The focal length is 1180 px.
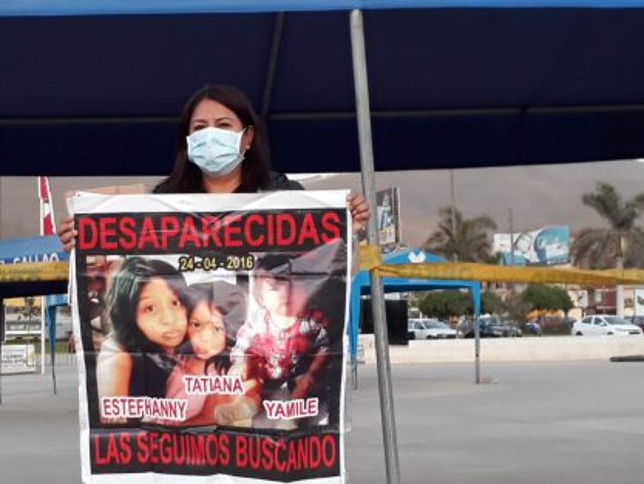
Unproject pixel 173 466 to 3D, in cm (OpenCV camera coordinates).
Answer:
(-49, 74, 389)

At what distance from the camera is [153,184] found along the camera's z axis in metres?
4.19

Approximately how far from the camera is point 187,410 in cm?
396

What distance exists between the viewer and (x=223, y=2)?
4486mm

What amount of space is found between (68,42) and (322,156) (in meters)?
2.26

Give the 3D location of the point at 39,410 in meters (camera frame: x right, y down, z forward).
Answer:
(-4.49, 2.68, 18.59)

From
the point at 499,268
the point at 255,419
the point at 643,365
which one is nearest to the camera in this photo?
the point at 255,419

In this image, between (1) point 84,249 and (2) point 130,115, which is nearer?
(1) point 84,249

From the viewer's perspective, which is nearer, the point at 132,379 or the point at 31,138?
the point at 132,379

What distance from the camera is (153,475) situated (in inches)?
156

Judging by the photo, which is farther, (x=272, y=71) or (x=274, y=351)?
(x=272, y=71)

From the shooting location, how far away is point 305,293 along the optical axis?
4.07 m

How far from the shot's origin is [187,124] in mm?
3954

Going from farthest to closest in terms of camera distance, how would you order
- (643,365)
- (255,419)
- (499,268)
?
(643,365)
(499,268)
(255,419)

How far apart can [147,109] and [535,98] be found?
232cm

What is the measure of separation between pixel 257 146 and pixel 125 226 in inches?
20.8

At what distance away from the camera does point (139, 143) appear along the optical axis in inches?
296

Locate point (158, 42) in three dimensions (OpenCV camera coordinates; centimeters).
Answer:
(-83, -101, 597)

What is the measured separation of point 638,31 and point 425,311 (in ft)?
224

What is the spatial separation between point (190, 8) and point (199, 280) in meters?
1.13

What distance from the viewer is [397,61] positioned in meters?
6.30

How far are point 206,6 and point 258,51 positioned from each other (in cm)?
175

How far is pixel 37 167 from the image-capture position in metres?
7.72
